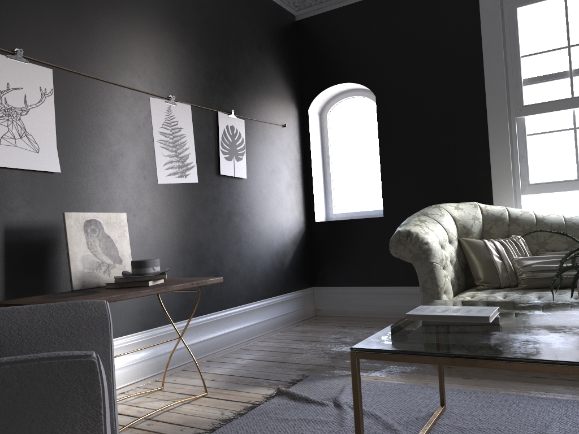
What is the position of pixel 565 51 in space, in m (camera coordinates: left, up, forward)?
(-2.44, 1.56, 4.44)

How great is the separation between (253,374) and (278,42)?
3.70 metres

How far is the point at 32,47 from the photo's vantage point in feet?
9.84

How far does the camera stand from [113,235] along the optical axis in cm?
306

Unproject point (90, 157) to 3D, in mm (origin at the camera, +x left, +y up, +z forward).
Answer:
(1313, 459, 3303)

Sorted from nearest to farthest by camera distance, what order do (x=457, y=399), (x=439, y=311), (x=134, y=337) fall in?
(x=439, y=311) → (x=457, y=399) → (x=134, y=337)

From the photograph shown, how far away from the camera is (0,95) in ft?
9.22

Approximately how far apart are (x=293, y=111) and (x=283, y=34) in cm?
85

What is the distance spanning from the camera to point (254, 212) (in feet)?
16.1

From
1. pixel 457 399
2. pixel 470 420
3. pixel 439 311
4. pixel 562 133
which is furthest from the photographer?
pixel 562 133

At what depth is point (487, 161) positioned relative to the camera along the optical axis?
4.86m

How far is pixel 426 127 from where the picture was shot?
16.9ft

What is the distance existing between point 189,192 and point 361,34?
2.80 meters

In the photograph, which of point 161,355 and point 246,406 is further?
point 161,355

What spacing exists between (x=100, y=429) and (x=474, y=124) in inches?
192

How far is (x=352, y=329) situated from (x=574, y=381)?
2.23 metres

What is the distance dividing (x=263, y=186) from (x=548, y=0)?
3108mm

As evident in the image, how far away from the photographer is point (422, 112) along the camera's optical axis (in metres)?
5.18

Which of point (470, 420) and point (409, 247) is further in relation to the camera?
point (409, 247)

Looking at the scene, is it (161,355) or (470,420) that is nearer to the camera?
(470,420)

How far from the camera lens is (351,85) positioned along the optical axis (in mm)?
5704

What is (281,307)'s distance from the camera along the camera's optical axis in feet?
17.1

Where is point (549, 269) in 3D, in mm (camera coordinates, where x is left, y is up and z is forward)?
(-1834, -298, 3538)
